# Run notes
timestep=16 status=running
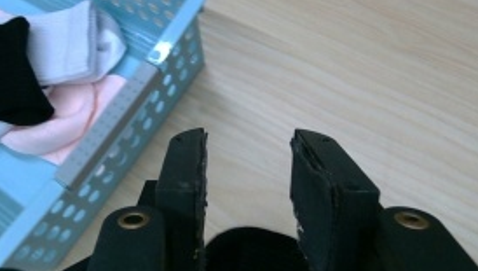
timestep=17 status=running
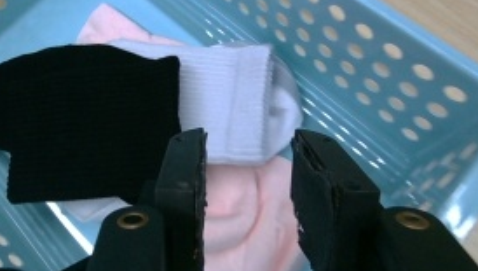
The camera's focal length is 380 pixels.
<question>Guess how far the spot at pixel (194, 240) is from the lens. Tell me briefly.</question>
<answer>Roughly 7.7 centimeters.</answer>
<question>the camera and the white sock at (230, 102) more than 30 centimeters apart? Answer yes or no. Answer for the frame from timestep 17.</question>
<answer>no</answer>
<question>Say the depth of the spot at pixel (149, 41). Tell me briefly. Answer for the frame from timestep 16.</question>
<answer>31.1 centimeters or so.</answer>
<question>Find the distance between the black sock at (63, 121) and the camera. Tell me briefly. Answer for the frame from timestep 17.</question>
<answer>The black sock at (63, 121) sits about 20.4 centimeters away.</answer>
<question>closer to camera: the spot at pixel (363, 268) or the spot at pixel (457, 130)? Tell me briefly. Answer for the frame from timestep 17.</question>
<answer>That's the spot at pixel (363, 268).</answer>
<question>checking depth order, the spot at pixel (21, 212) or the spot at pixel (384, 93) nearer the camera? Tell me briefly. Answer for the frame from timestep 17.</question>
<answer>The spot at pixel (384, 93) is nearer the lens.</answer>
